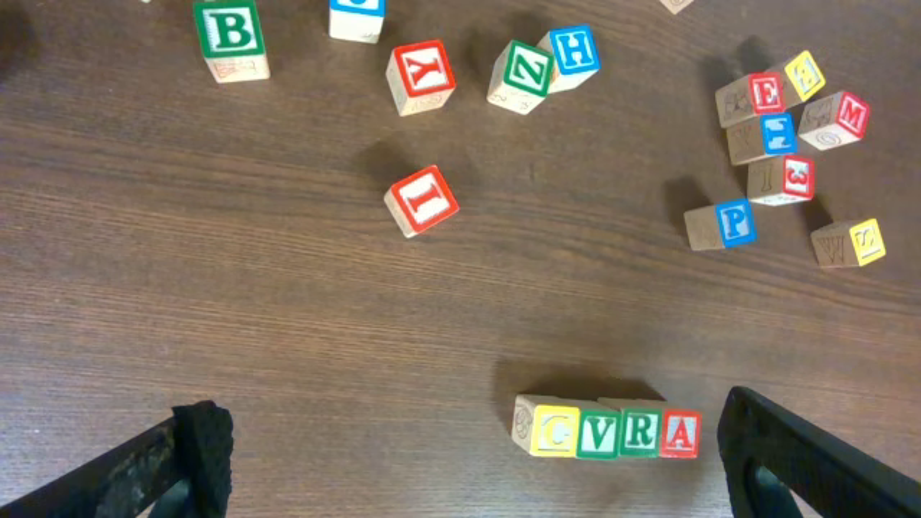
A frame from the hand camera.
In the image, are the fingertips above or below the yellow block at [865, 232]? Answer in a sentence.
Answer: The fingertips appear below the yellow block at [865, 232] in the image.
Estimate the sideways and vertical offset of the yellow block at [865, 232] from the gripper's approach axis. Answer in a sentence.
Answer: The in-plane displacement from the gripper axis to the yellow block at [865, 232] amounts to 31.7 centimetres right and 6.8 centimetres down.
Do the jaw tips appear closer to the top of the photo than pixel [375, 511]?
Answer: Yes.
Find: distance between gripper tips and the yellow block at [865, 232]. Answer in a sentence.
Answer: The Euclidean distance from the gripper fingertips to the yellow block at [865, 232] is 41.9 centimetres.
